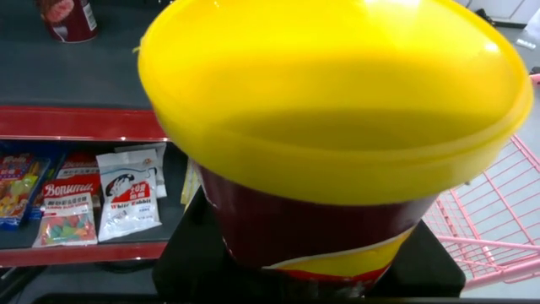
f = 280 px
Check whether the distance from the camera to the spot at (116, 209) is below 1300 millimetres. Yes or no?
Yes.

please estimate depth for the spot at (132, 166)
71.4 centimetres.

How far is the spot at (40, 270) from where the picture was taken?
93.4 centimetres.

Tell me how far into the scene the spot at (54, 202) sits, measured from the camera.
64.6 centimetres.

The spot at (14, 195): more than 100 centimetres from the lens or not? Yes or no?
No.

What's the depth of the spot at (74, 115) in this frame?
32.8 centimetres.

